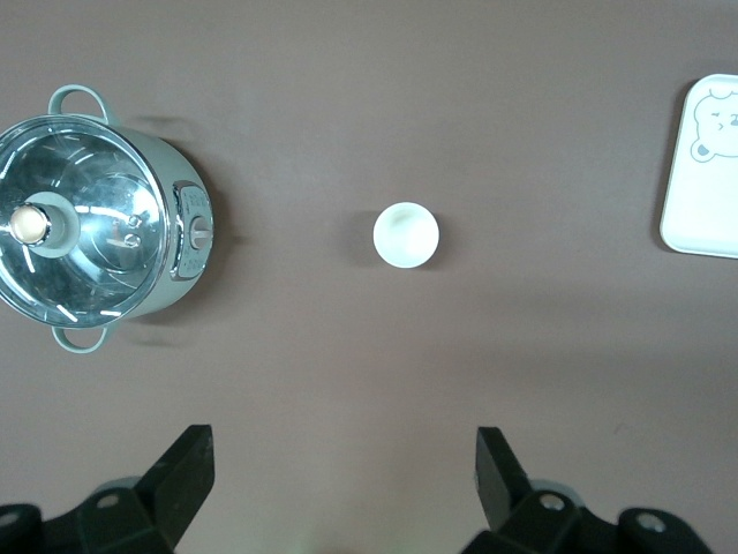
What's the camera depth reading for the pot at (x=179, y=231)?
(A) 0.29 m
(B) 0.91 m
(C) 0.51 m
(C) 0.51 m
What distance separates the pot at (x=179, y=231) from the spot at pixel (x=701, y=451)?
(A) 1.64 m
(B) 0.75 m
(B) 0.75 m
Give me the depth of the spot at pixel (x=685, y=394).
(A) 0.87 m
(B) 0.61 m
(B) 0.61 m
So is the spot at pixel (x=564, y=38) further from the camera than 1.1 m, would you say?
(A) No
(B) Yes
(A) No
Give the depth of the spot at pixel (x=542, y=98) relative to the camera.
(A) 0.58 m
(B) 3.29 m
(C) 1.84 m
(D) 1.03 m
(A) 0.58 m
Report the depth value at the spot at pixel (x=170, y=162).
(A) 0.38 m
(B) 0.54 m
(B) 0.54 m
Estimate the camera's range to the spot at pixel (x=701, y=451).
(A) 0.08 m
(B) 0.32 m
(C) 0.16 m
(D) 0.62 m
(D) 0.62 m
